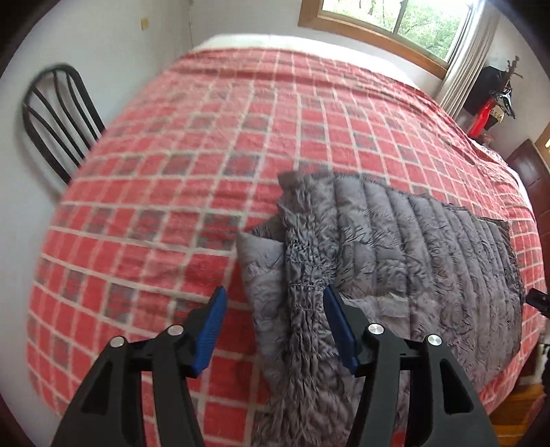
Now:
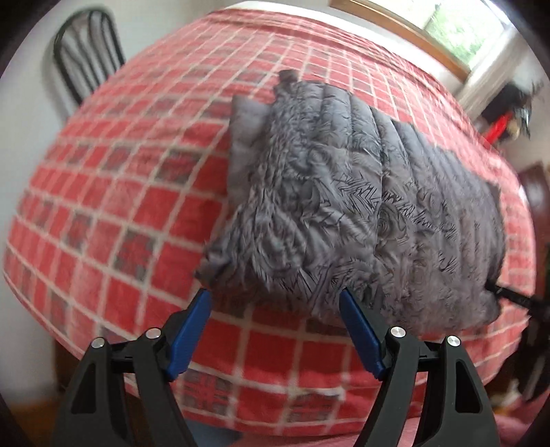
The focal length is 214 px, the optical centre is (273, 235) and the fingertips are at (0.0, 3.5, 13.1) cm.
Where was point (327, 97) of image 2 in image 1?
[342, 205]
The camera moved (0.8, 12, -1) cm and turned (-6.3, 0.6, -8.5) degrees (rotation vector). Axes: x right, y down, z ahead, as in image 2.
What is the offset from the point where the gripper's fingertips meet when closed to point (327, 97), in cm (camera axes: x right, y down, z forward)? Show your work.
In image 1: (342, 205)
Lens distortion: too large to triangulate
Depth by eye ≈ 22.8 cm
Right of the camera ≈ 7.0 cm
Down from the camera ≈ -17.9 cm
Offset = (right, down, depth) - fingertips = (7.0, -17.9, 22.8) - (0.0, 3.5, 13.1) = (7.0, -21.4, 9.7) cm
Is that point where the fingertips would close? no
